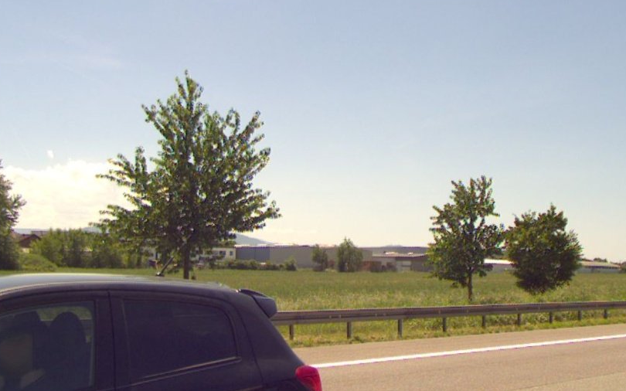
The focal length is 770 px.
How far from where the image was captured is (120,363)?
12.6ft

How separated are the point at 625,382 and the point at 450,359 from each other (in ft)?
11.6

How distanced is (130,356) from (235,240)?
2059cm

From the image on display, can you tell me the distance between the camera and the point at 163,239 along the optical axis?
23363mm

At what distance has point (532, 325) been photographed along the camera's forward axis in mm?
23470

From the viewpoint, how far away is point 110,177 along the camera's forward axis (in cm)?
2218

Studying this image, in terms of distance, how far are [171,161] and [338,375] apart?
478 inches

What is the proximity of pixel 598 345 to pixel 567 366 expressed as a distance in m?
4.41

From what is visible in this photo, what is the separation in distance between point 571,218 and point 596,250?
8.88 feet

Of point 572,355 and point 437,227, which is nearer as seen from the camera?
point 572,355

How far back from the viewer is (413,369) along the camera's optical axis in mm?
12304

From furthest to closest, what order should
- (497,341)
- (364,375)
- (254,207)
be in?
(254,207) > (497,341) > (364,375)

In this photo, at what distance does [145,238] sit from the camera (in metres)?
22.9

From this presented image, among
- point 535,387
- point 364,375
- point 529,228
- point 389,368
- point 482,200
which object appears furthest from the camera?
point 529,228

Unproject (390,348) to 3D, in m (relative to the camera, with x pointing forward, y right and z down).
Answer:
(16.03, 1.61, 3.10)

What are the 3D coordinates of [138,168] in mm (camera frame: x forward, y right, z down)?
(22420, -5138, -767)

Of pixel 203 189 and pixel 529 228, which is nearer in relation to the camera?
pixel 203 189

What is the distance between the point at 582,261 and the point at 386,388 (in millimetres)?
32512

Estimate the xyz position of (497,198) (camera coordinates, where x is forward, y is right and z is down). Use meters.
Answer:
(32.77, 7.64, 0.15)

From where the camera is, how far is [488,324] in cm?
2337

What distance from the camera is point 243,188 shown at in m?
22.9

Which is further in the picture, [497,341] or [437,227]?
[437,227]

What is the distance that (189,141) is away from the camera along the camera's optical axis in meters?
22.8
